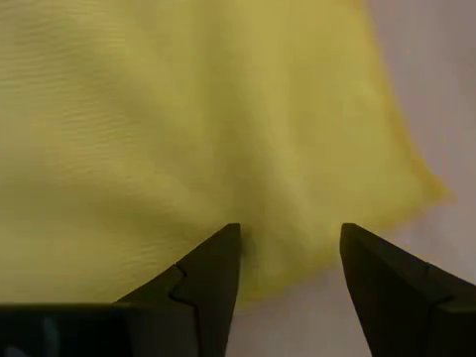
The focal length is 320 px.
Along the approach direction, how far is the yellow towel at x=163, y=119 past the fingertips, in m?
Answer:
approx. 0.015 m
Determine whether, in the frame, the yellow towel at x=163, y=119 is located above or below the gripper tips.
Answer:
above
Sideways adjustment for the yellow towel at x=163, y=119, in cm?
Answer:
left by 4.6 cm
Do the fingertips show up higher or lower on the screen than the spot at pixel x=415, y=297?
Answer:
higher
